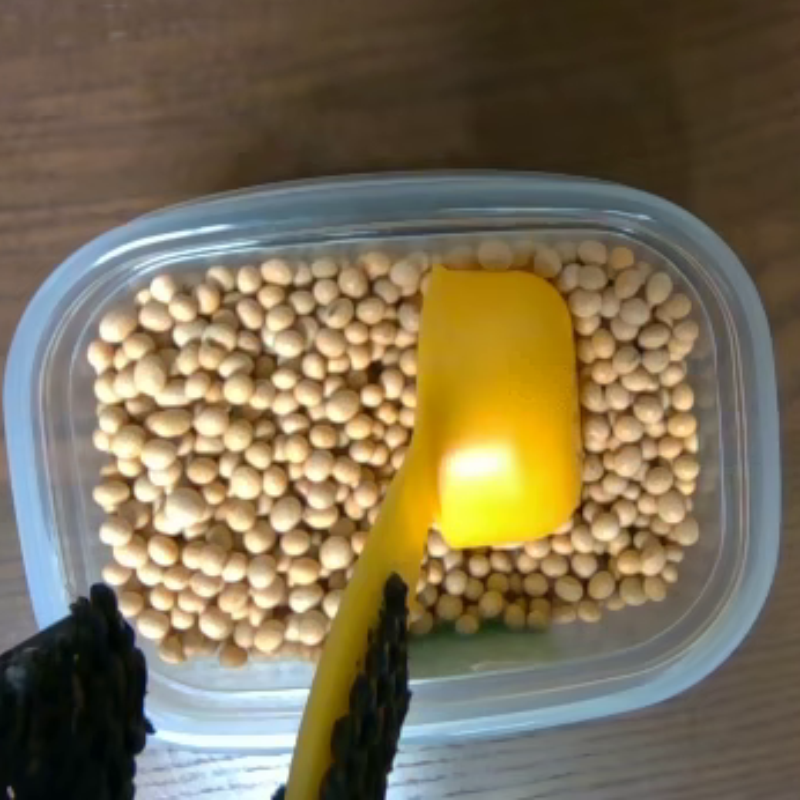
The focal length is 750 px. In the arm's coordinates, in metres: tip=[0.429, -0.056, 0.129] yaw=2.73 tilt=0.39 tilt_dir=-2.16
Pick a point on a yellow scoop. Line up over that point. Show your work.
Yellow scoop: pixel (489, 472)
Going straight down, the gripper lands at: (469, 532)
Error right in the picture ≈ 0.004 m
Error up in the picture ≈ 0.014 m
Picture right, in the arm's axes = (cos(yaw), sin(yaw)) = (cos(2.73), sin(2.73)) = (-0.916, 0.400)
Picture up, in the arm's axes = (-sin(yaw), cos(yaw)) = (-0.400, -0.916)
Move = error right × picture right + error up × picture up = 0.004 × (-0.916, 0.400) + 0.014 × (-0.400, -0.916) = (-0.009, -0.011) m
Target = tip + move = (0.429, -0.056) + (-0.009, -0.011) = (0.420, -0.067) m
Distance to move = √((-0.009)² + (-0.011)²) = 0.014 m
Lined up before moving (within 0.02 m)? 0.014 < 0.02, so yes
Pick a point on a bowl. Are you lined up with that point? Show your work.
Bowl: pixel (505, 683)
Going straight down, the gripper lands at: (469, 532)
Error right in the picture ≈ 0.009 m
Error up in the picture ≈ -0.036 m
Picture right, in the arm's axes = (cos(yaw), sin(yaw)) = (cos(2.73), sin(2.73)) = (-0.916, 0.400)
Picture up, in the arm's axes = (-sin(yaw), cos(yaw)) = (-0.400, -0.916)
Move = error right × picture right + error up × picture up = 0.009 × (-0.916, 0.400) + (-0.036) × (-0.400, -0.916) = (0.006, 0.037) m
Target = tip + move = (0.429, -0.056) + (0.006, 0.037) = (0.435, -0.019) m
Distance to move = √(0.006² + 0.037²) = 0.037 m
Lined up (within 0.02 m)? 0.037 ≥ 0.02, so no
